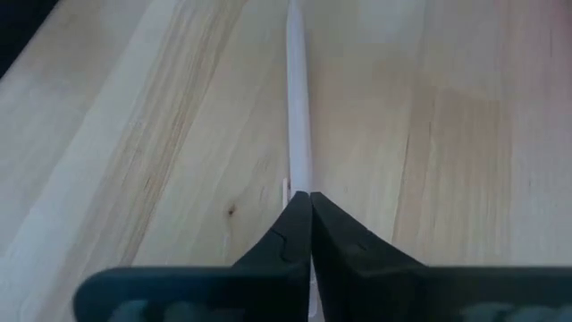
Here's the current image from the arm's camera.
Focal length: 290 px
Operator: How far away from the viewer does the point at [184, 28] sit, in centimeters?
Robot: 13.4 centimeters
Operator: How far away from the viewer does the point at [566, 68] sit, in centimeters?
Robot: 13.6 centimeters
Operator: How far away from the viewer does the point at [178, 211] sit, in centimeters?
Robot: 10.8 centimeters
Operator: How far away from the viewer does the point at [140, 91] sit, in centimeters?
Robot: 12.3 centimeters
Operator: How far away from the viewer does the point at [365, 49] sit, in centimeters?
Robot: 13.5 centimeters
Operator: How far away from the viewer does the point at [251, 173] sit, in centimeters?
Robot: 11.4 centimeters
